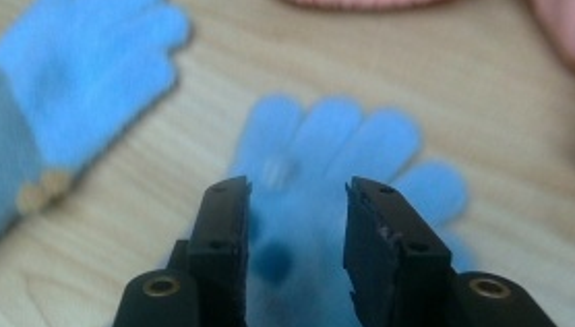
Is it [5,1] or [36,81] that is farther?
[5,1]

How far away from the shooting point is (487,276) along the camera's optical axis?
0.07 metres

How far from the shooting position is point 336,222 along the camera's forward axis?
0.431ft

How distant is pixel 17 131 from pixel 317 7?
12.8cm

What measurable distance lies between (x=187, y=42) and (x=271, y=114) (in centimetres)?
5.3

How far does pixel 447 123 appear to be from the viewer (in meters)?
0.17

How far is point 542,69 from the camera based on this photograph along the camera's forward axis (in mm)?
176

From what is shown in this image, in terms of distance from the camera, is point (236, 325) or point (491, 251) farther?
point (491, 251)

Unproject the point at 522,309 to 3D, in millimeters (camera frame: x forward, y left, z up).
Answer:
(65, -33, -21)

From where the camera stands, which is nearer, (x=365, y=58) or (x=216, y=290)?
(x=216, y=290)

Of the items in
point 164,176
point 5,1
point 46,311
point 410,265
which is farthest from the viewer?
point 5,1

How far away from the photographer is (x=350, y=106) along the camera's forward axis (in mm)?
169

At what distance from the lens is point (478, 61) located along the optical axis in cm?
17.9

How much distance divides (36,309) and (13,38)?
0.11m

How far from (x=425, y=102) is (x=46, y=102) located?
138mm

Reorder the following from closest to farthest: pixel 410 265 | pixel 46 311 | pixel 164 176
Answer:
pixel 410 265, pixel 46 311, pixel 164 176

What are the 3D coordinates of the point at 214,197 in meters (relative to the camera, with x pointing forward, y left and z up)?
(0.092, 0.015, -0.007)

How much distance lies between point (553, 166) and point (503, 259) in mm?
39

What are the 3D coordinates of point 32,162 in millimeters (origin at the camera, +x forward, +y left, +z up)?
(146, 87, 0)

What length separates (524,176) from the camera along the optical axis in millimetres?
154

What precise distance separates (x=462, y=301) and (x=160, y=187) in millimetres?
114

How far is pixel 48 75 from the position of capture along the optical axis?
0.545ft

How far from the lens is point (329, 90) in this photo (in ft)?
0.57
